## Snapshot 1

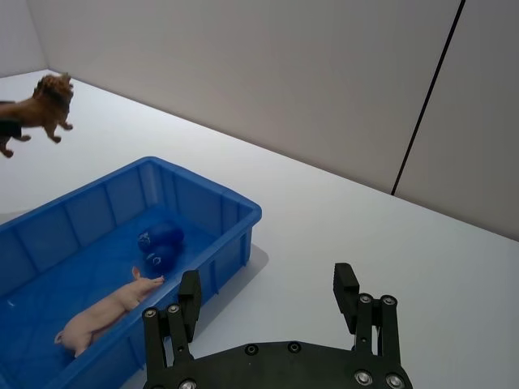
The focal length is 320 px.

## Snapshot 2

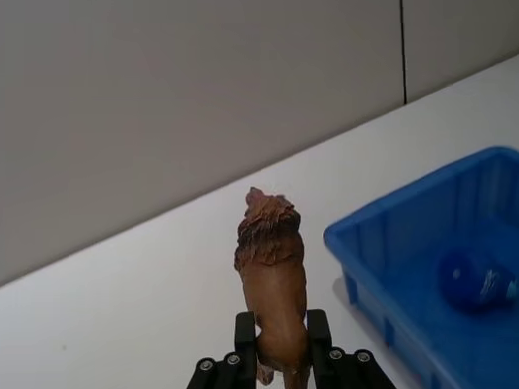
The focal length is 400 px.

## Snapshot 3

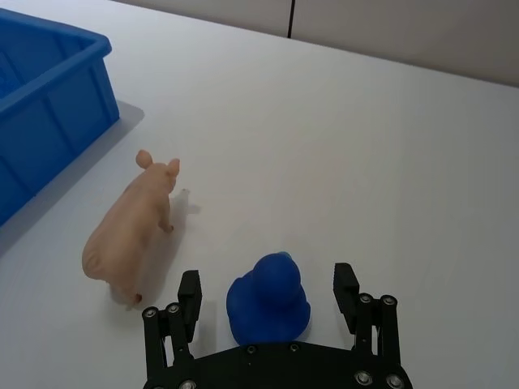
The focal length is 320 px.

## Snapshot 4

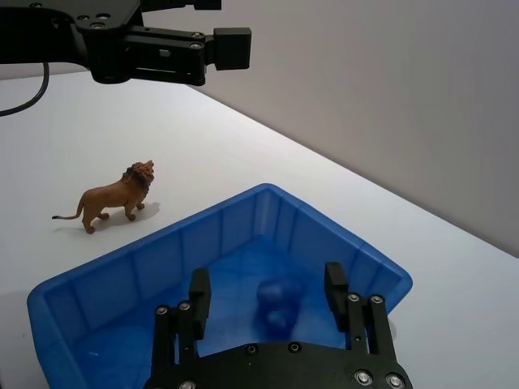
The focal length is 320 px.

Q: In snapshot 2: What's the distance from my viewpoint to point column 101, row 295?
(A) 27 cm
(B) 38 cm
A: B
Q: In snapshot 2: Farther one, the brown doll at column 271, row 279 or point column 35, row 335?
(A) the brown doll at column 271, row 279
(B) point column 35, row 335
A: B
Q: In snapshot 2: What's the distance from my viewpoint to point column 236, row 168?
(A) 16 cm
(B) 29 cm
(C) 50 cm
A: C
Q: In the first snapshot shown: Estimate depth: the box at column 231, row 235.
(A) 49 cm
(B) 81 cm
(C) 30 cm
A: C
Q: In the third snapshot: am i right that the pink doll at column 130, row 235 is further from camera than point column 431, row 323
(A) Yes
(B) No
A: B
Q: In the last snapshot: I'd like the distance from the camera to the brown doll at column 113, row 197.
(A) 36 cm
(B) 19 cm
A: A
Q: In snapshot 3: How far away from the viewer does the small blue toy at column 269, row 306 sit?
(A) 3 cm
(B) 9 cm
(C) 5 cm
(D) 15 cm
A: D
